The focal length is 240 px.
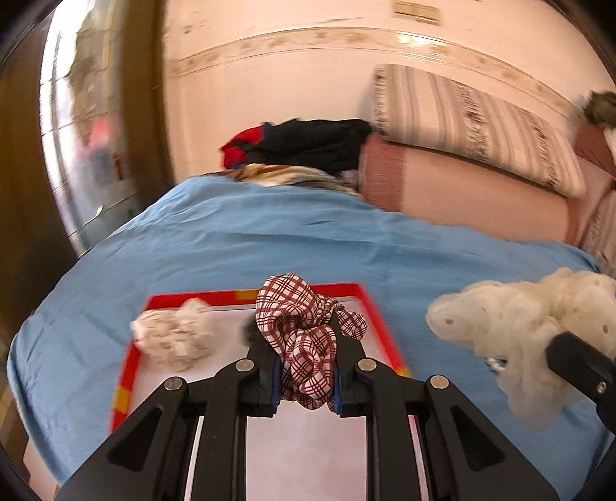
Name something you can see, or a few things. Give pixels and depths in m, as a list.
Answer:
- blue bedsheet (268,239): 0.403 m
- red-rimmed white tray (126,370): 0.160 m
- cream patterned scrunchie (173,337): 0.186 m
- red-and-white plaid scrunchie (308,331): 0.090 m

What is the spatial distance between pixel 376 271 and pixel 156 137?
41.32 inches

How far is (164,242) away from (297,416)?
1.269 feet

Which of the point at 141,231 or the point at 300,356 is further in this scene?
the point at 141,231

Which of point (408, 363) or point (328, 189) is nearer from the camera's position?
point (408, 363)

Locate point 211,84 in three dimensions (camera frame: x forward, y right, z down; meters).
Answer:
(0.754, -0.407, -0.740)

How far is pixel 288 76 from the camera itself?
27.01 inches

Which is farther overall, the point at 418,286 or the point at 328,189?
the point at 328,189

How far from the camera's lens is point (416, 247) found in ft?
1.228

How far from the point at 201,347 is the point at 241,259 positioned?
0.182 meters

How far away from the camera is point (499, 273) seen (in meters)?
0.328

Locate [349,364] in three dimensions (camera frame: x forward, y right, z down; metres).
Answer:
(0.079, 0.016, 0.039)

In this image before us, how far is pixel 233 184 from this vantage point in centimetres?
56.6

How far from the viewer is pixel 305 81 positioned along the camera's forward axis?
685mm

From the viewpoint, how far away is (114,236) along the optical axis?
40.8 cm

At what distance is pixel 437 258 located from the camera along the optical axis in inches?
14.35

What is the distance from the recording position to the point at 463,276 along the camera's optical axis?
1.077ft

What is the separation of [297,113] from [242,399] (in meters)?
0.906
